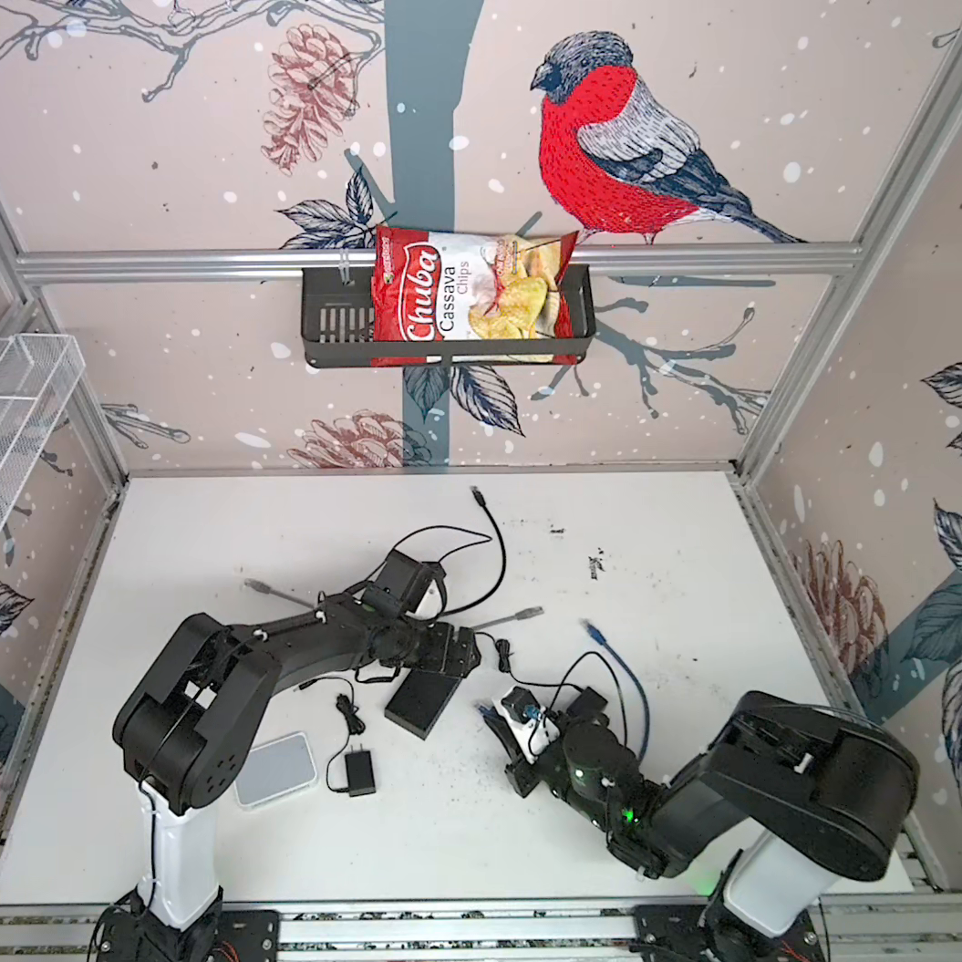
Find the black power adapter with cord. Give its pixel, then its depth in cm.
(359, 768), 85.8 cm
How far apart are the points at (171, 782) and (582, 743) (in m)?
0.417
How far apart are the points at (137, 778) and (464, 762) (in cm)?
47.2
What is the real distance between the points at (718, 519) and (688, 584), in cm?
18.2
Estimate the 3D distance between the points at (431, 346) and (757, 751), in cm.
62.6
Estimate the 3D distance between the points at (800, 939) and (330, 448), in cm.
99.2
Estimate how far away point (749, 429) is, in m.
1.235
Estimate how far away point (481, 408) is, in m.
1.210
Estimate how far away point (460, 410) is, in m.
1.216
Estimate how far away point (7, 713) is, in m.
0.956
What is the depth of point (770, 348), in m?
1.099
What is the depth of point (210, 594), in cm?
107.7
